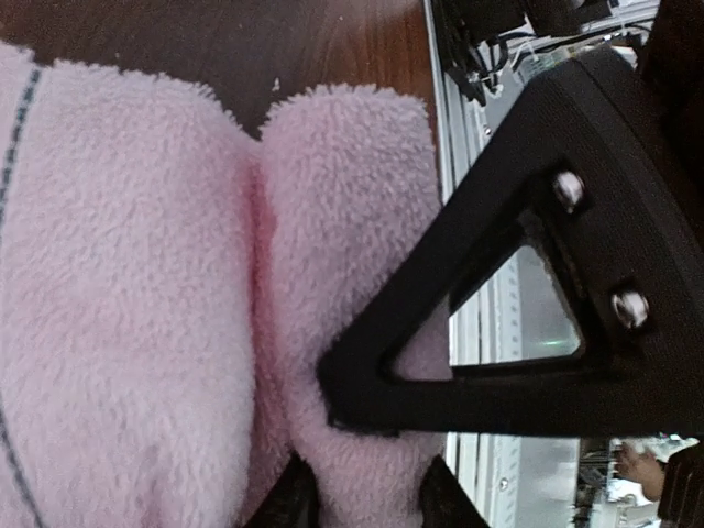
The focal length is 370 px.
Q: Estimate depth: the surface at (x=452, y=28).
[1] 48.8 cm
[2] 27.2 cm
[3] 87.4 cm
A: 2
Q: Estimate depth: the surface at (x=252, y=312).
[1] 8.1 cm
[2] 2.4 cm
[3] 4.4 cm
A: 1
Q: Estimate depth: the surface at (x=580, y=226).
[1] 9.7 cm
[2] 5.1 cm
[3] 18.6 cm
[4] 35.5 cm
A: 2
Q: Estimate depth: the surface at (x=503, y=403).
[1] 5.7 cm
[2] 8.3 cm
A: 1
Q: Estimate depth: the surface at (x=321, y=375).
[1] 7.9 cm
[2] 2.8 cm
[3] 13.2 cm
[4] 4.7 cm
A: 1
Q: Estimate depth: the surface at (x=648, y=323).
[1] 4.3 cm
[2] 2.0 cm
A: 1
